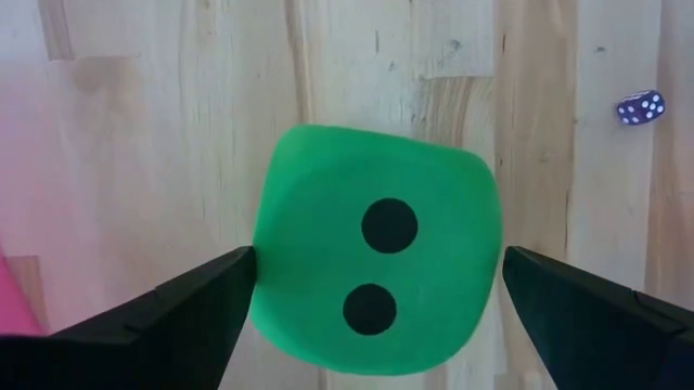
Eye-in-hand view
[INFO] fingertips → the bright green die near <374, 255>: 0.6 centimeters
